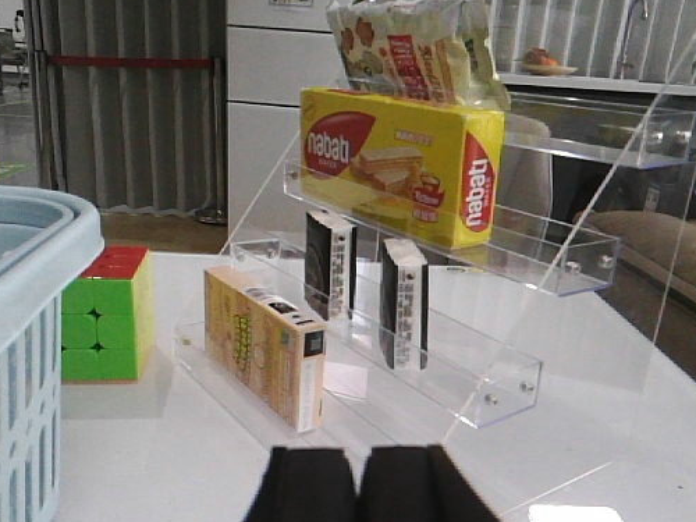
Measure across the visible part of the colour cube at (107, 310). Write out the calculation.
Actual span ≈ 11.6 cm
Opposite edges: (107, 247), (107, 380)
Span in the image = 380 - 247 = 133 px
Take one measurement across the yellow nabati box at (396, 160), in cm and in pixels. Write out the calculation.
Actual span ≈ 9.1 cm
Opposite edges: (388, 226), (405, 100)
Span in the image = √((405 - 388)² + (226 - 100)²) = 127 px
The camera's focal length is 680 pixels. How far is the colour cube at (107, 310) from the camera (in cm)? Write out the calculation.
Distance from the camera = focal length × actual span / span in the image = 680 × 11.6 / 133 = 59.3 cm
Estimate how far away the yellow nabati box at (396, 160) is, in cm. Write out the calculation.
Distance from the camera = focal length × actual span / span in the image = 680 × 9.1 / 127 = 48.7 cm
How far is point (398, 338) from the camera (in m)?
0.436
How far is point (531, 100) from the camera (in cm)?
49.3
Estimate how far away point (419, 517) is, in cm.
9.6
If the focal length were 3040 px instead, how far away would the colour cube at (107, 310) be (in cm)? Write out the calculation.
Distance from the camera = focal length × actual span / span in the image = 3040 × 11.6 / 133 = 265.1 cm
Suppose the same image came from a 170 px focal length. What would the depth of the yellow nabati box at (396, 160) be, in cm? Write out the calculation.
Distance from the camera = focal length × actual span / span in the image = 170 × 9.1 / 127 = 12.2 cm
